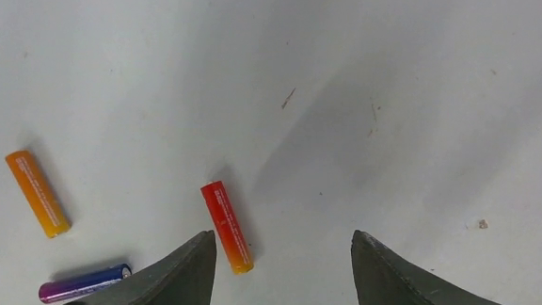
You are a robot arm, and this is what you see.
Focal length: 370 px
### please estimate depth for the red-orange battery near 215,195
Give it in inches.
~6.5 inches.

### how long is the thing, the orange battery near 33,184
Give it in inches.
~1.7 inches.

